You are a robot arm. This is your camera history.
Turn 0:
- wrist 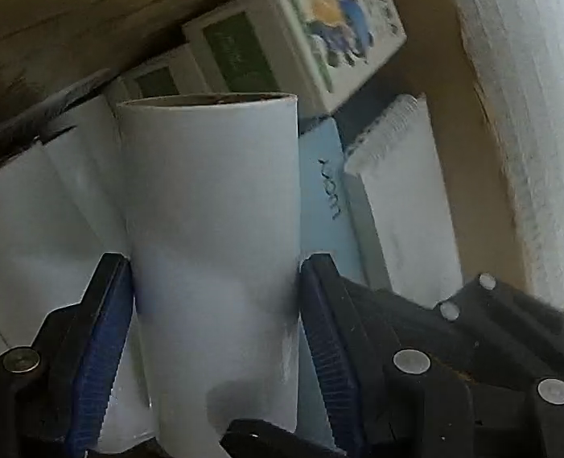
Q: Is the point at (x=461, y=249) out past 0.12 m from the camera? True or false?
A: true
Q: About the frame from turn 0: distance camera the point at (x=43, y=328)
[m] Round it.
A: ~0.09 m
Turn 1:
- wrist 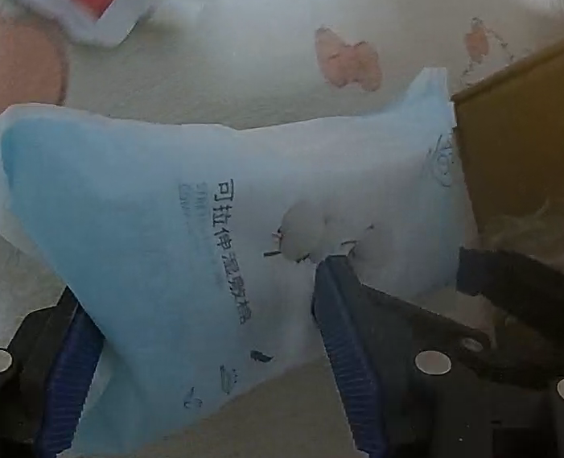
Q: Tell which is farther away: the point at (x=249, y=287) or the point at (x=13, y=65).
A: the point at (x=13, y=65)
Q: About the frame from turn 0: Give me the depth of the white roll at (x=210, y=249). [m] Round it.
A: ~0.11 m
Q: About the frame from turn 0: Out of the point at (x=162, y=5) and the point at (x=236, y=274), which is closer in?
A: the point at (x=236, y=274)
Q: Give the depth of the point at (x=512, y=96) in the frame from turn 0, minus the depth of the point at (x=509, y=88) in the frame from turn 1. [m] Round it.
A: -0.07 m
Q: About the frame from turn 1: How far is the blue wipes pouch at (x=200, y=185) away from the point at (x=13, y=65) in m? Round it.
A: ~0.11 m
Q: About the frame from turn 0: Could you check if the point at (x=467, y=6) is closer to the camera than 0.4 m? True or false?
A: true
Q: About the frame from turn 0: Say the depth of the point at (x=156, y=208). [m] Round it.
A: ~0.11 m
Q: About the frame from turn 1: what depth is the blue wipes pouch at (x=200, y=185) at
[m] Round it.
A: ~0.11 m
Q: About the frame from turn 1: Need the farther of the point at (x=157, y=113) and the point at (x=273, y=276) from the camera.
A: the point at (x=157, y=113)
